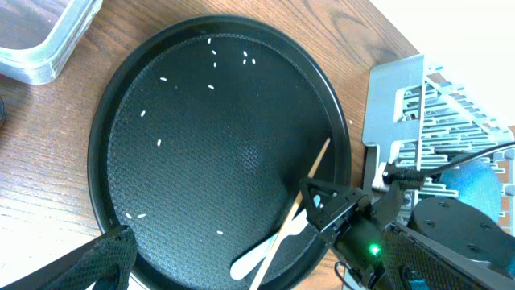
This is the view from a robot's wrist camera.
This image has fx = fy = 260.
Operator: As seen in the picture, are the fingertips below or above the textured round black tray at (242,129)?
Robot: Below.
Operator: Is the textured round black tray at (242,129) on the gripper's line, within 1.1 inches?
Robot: No.
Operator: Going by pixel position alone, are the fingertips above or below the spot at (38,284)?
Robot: Above.
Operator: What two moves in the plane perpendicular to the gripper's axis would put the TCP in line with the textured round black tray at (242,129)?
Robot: 2.2 centimeters to the left / 5.8 centimeters down.
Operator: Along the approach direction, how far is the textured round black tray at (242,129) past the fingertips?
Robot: Roughly 24.4 centimeters.
